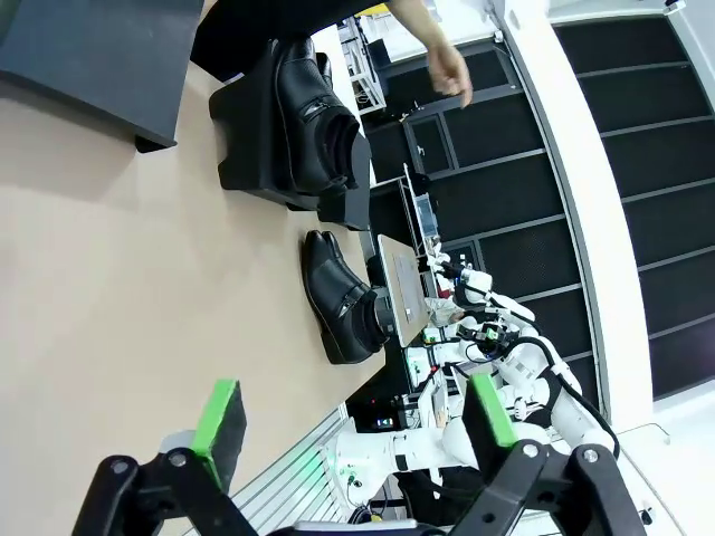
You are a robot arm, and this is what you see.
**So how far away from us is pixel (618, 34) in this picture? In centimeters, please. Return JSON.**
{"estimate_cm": 383.2}

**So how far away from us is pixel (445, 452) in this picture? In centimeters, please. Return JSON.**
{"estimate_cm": 91.0}

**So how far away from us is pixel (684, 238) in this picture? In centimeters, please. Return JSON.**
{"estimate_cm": 373.0}

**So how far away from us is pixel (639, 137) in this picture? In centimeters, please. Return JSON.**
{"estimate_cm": 387.5}

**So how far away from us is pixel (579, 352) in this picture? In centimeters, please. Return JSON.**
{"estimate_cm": 441.9}

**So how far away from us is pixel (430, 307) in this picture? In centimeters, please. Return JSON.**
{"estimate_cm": 323.2}

